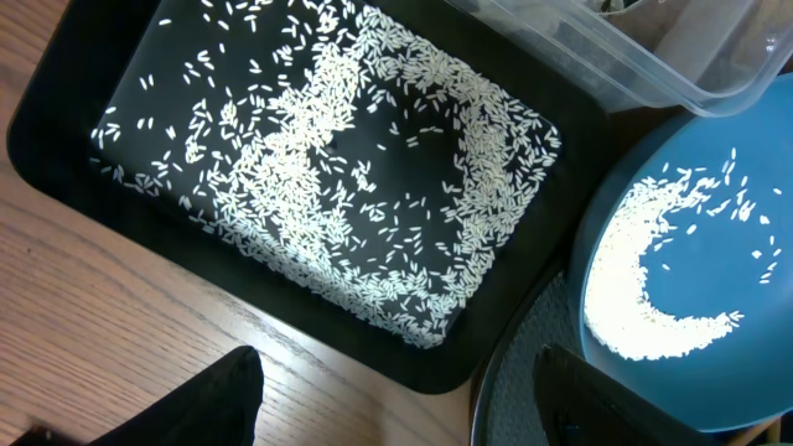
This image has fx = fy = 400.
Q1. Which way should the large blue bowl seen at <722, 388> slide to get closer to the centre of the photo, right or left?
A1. Left

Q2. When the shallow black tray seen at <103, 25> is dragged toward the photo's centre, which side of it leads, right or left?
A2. Right

